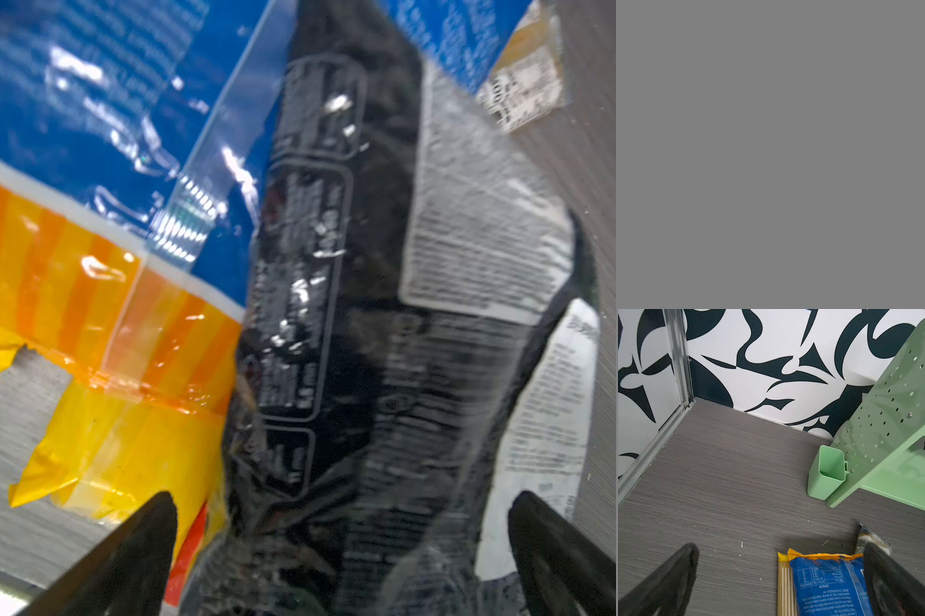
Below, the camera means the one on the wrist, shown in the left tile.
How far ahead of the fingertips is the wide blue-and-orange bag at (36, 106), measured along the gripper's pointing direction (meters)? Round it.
Looking down the gripper's axis, the fingertips are behind the wide blue-and-orange bag at (36, 106) by 0.03 meters.
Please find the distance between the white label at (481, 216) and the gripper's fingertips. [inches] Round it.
Measured from the fingertips, the white label at (481, 216) is 3 inches away.
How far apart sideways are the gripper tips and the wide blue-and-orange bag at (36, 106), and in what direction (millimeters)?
The left/right displacement of the wide blue-and-orange bag at (36, 106) relative to the tool tip is 72 millimeters to the left.
